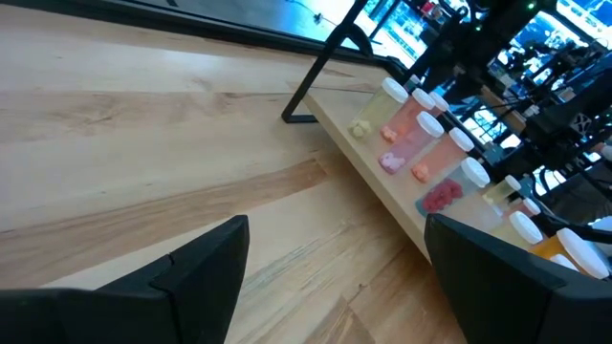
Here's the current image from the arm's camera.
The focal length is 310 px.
The white cap at (521, 223) would fall on which page of a book spread, right or left, if the image is printed mirrored?
[A] left [B] right
A
Moving the white cap at (521, 223) away from the photo's centre by pushing: which side is the pusher on, right or left?
[A] left [B] right
A
If the image is read out row by row starting from the top, is the pink bottle at (427, 130) reached before the white cap at (521, 223)?
[A] yes [B] no
A
